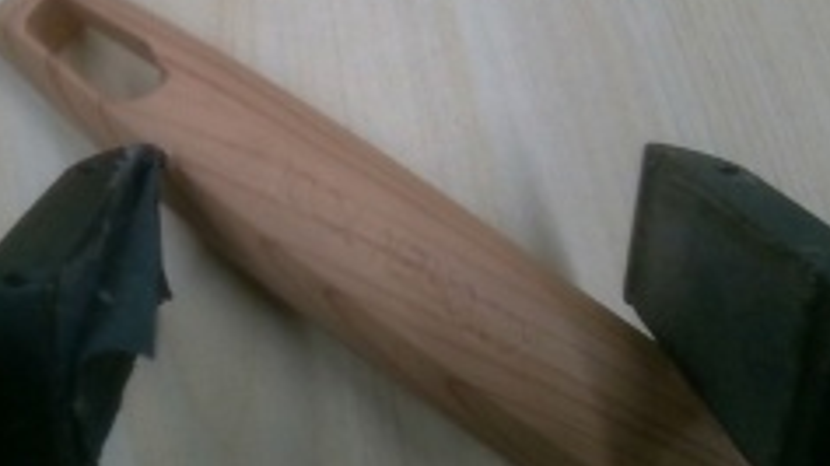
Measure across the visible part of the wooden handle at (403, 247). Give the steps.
Actual span: about 2.2 cm
Endpoints: (341, 336), (440, 196)
Apparent span = sqrt((440 - 341)^2 + (336 - 196)^2) = 171 px
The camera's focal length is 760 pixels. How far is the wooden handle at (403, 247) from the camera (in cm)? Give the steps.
Distance from the camera = focal length * actual span / apparent span = 760 * 2.2 / 171 = 9.8 cm
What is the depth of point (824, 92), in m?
0.130
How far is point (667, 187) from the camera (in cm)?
8.5
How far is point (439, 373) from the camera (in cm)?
9.2
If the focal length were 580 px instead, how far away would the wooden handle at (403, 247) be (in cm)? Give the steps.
Distance from the camera = focal length * actual span / apparent span = 580 * 2.2 / 171 = 7.5 cm
